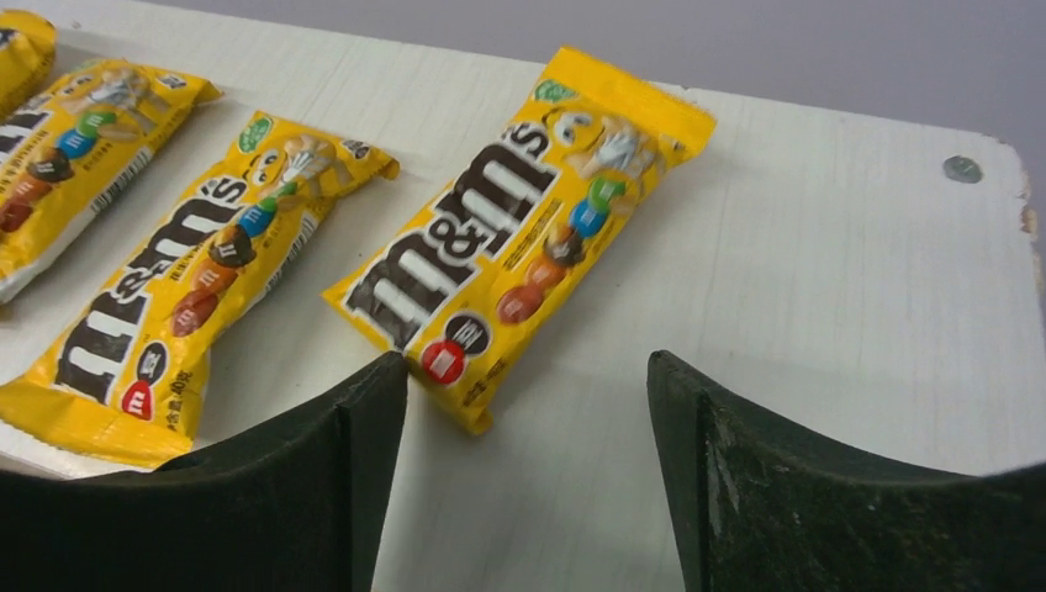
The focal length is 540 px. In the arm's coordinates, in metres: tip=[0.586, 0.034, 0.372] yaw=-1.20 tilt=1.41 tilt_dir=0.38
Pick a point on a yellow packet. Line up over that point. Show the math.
Yellow packet: at (452, 296)
Going straight down, the gripper lands at: (527, 359)
Offset right in the image ≈ -0.020 m
Offset up in the image ≈ 0.014 m
Image right, in the arm's axes = (cos(yaw), sin(yaw)) = (cos(-1.20), sin(-1.20)) = (0.362, -0.932)
Image up, in the arm's axes = (-sin(yaw), cos(yaw)) = (0.932, 0.362)
Move = offset right × image right + offset up × image up = -0.020 × (0.362, -0.932) + 0.014 × (0.932, 0.362) = (0.006, 0.024) m
New position = tip + move = (0.586, 0.034) + (0.006, 0.024) = (0.592, 0.058) m
Length of the move = √(0.006² + 0.024²) = 0.025 m
Lined up to begin with (within 0.02 m)? 0.025 ≥ 0.02, so no
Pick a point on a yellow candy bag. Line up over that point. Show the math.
Yellow candy bag: at (33, 43)
Going straight down, the gripper lands at: (527, 359)
Offset right in the image ≈ -0.200 m
Offset up in the image ≈ 0.138 m
Image right, in the arm's axes = (cos(yaw), sin(yaw)) = (cos(-1.20), sin(-1.20)) = (0.362, -0.932)
Image up, in the arm's axes = (-sin(yaw), cos(yaw)) = (0.932, 0.362)
Move = offset right × image right + offset up × image up = -0.200 × (0.362, -0.932) + 0.138 × (0.932, 0.362) = (0.056, 0.236) m
New position = tip + move = (0.586, 0.034) + (0.056, 0.236) = (0.642, 0.270) m
Length of the move = √(0.056² + 0.236²) = 0.243 m
Lined up to begin with (within 0.02 m)? 0.243 ≥ 0.02, so no
